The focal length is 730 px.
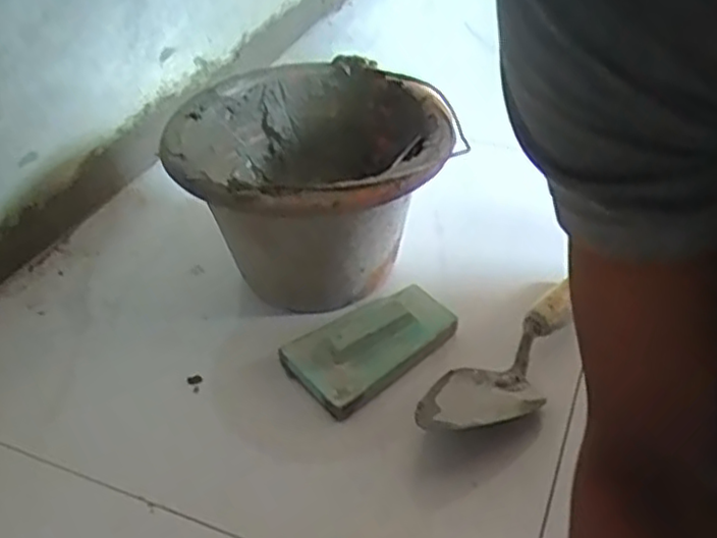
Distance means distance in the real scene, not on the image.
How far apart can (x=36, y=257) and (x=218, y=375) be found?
26.8 centimetres

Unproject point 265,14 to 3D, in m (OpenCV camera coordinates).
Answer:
(-0.162, -0.441, 1.272)

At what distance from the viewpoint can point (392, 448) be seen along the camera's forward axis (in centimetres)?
68.5

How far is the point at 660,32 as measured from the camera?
0.226 metres

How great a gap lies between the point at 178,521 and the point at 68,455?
0.115 m

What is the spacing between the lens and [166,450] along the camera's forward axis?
0.620 metres

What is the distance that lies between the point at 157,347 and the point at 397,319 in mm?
219

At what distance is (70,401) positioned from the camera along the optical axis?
62.0cm

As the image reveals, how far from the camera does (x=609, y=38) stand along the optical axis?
0.760 feet

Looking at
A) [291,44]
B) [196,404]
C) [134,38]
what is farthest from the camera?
[291,44]

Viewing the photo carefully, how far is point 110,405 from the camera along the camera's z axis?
0.618 meters

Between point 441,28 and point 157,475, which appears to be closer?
point 157,475

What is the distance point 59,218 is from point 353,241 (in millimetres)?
367

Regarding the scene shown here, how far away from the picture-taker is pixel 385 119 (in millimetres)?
769

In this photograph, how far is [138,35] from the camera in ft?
3.095

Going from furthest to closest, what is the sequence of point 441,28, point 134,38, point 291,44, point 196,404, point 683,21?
1. point 441,28
2. point 291,44
3. point 134,38
4. point 196,404
5. point 683,21

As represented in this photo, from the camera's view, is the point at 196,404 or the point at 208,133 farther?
the point at 208,133

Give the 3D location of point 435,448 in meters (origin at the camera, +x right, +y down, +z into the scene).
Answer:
(0.057, 0.134, 0.548)

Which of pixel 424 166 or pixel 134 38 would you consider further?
pixel 134 38

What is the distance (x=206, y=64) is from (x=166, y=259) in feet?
1.454

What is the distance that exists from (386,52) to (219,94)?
0.743 metres

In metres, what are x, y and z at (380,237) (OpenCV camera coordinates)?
(0.020, -0.028, 0.667)

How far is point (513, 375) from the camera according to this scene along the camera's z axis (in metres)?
0.622
